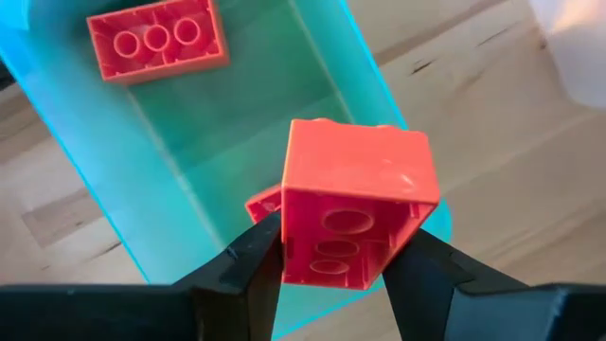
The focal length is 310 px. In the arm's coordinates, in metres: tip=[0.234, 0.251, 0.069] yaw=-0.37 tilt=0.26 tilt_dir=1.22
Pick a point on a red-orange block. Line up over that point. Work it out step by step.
Red-orange block: pixel (355, 205)
Going straight down, the gripper lands at: (333, 227)
Offset right in the picture ≈ 0.001 m
Offset up in the picture ≈ 0.016 m
Picture right, in the arm's axes = (cos(yaw), sin(yaw)) = (cos(-0.37), sin(-0.37)) = (0.932, -0.362)
Picture up, in the arm's axes = (-sin(yaw), cos(yaw)) = (0.362, 0.932)
Move = offset right · picture right + offset up · picture up = 0.001 · (0.932, -0.362) + 0.016 · (0.362, 0.932) = (0.007, 0.015) m
Goal = tip + move = (0.234, 0.251) + (0.007, 0.015) = (0.241, 0.266) m
Distance to move = √(0.007² + 0.015²) = 0.017 m
Lined up before the move (within 0.02 m)? 0.017 < 0.02, so yes
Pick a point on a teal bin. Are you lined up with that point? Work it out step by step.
Teal bin: pixel (237, 113)
Going straight down, the gripper lands at: (333, 227)
Offset right in the picture ≈ -0.051 m
Offset up in the picture ≈ 0.048 m
Picture right, in the arm's axes = (cos(yaw), sin(yaw)) = (cos(-0.37), sin(-0.37)) = (0.932, -0.362)
Picture up, in the arm's axes = (-sin(yaw), cos(yaw)) = (0.362, 0.932)
Move = offset right · picture right + offset up · picture up = -0.051 · (0.932, -0.362) + 0.048 · (0.362, 0.932) = (-0.030, 0.063) m
Goal = tip + move = (0.234, 0.251) + (-0.030, 0.063) = (0.204, 0.314) m
Distance to move = √((-0.030)² + 0.063²) = 0.070 m
Lined up (within 0.02 m)? 0.070 ≥ 0.02, so no
